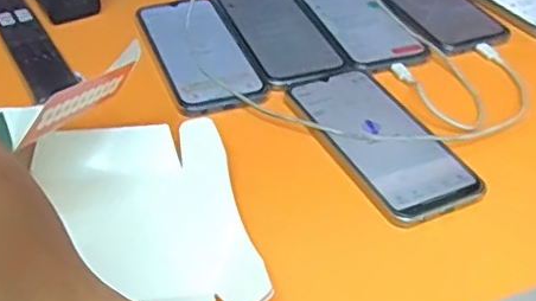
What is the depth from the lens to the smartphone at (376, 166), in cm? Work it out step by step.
Edges: (316, 81), (446, 211)
Actual span across the line of sight ≈ 14.4 cm
Apparent span = √((446 - 316)² + (211 - 81)²) = 184 px
Focal length ≈ 660 px
Distance from the camera = focal length × actual span / apparent span = 660 × 14.4 / 184 = 51.7 cm
